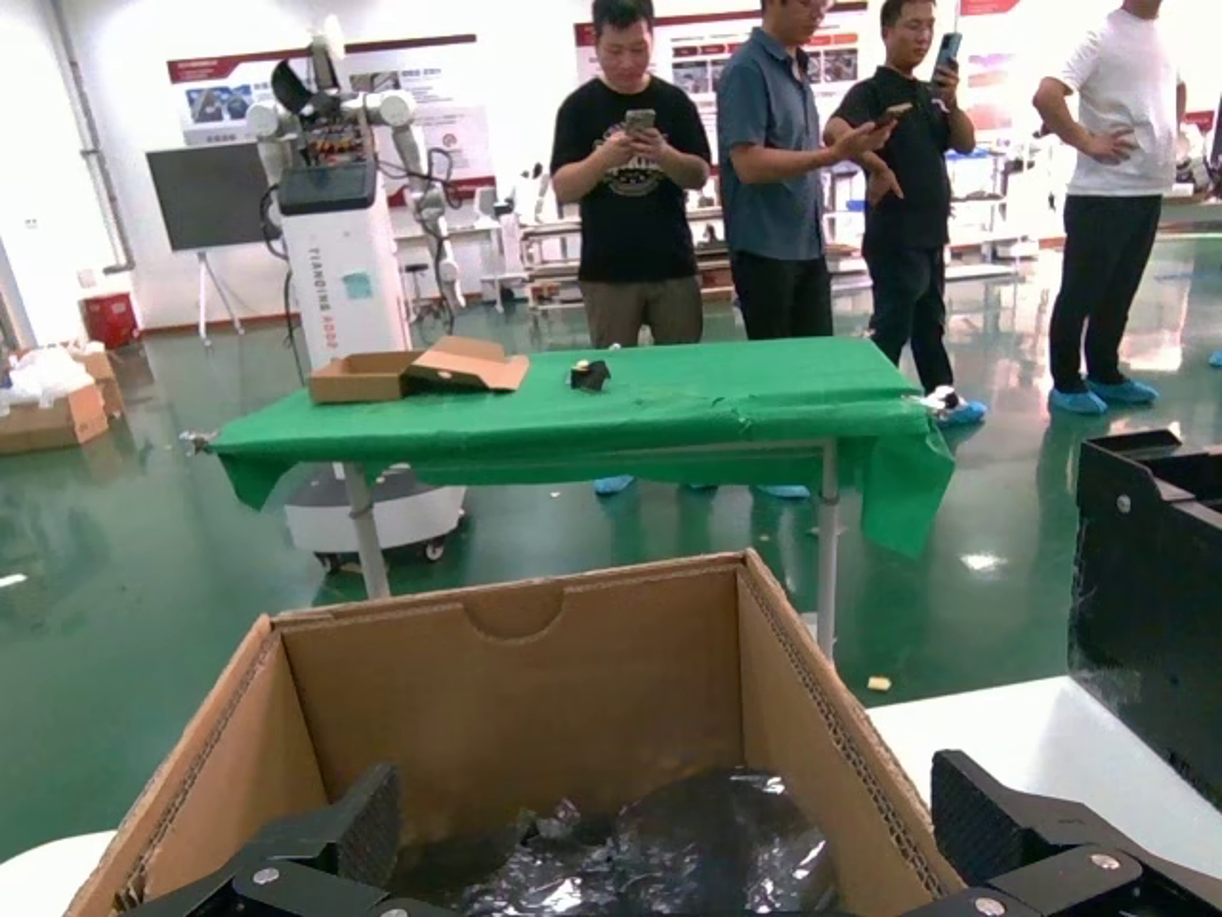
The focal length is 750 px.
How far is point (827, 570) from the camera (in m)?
1.47
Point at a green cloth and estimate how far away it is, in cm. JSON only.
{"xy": [736, 411], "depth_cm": 112.9}
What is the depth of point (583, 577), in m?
0.37
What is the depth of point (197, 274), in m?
5.76
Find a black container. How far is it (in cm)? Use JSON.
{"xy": [1148, 587], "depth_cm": 41.5}
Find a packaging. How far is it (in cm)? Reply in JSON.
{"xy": [464, 363], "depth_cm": 146.1}
